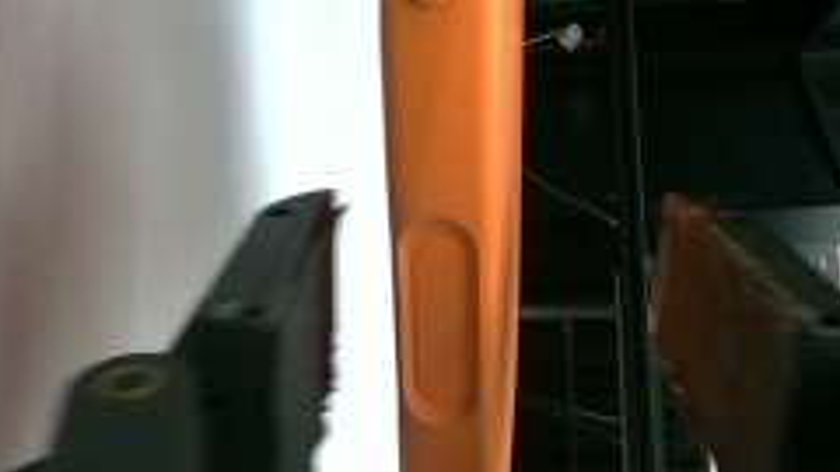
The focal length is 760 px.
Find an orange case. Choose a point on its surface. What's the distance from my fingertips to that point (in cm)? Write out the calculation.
Where the fingertips would meet: at (483, 236), depth: about 11.2 cm
Orange case: at (456, 1), depth: about 7.9 cm
Ahead = object depth - fingertip depth = 7.9 - 11.2 = -3.3 cm
Right of the fingertips: about -0.5 cm
Down from the fingertips: about -2.6 cm
Distance = sqrt(ahead^2 + right^2 + down^2) = sqrt((-3.3)^2 + (-0.5)^2 + (-2.6)^2) = 4.2 cm
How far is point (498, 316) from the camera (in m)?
0.085
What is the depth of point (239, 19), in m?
0.208
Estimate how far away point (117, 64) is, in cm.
15.8
